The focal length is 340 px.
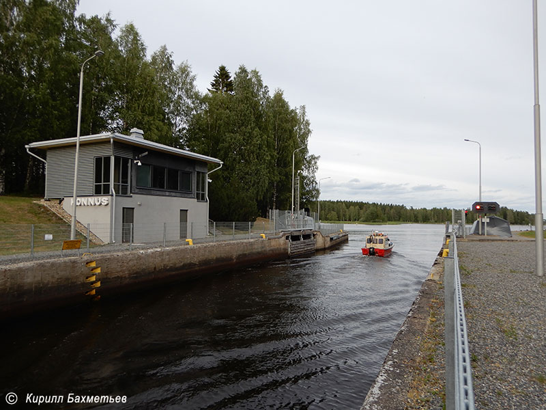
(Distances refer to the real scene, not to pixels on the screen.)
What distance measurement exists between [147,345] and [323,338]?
497cm

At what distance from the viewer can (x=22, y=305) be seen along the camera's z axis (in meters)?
11.3

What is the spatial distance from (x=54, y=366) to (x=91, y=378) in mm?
1267

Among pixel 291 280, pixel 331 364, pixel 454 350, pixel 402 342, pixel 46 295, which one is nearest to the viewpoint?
pixel 454 350

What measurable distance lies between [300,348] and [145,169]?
17308 mm

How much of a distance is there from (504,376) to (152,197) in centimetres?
2125

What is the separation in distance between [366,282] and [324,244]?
20691mm

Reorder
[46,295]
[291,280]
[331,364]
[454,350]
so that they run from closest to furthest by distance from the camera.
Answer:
[454,350]
[331,364]
[46,295]
[291,280]

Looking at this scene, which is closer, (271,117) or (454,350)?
(454,350)

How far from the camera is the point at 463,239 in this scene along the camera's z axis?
1342 inches

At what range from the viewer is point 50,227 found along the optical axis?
1780 centimetres

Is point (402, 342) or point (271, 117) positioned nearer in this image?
point (402, 342)

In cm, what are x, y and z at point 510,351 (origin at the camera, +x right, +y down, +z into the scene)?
(389, 240, 561)

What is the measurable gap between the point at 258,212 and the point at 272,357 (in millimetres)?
30015

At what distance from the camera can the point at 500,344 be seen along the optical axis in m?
5.89

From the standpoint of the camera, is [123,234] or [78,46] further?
[78,46]

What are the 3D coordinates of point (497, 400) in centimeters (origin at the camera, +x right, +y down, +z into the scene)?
(272, 236, 414)

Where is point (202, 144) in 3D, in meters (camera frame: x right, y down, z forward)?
(-8.08, -6.91, 39.09)

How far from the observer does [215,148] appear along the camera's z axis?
40188 mm

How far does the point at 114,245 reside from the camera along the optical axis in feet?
60.0

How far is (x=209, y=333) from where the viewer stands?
34.0ft

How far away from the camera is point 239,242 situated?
2367 cm

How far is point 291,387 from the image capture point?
723cm
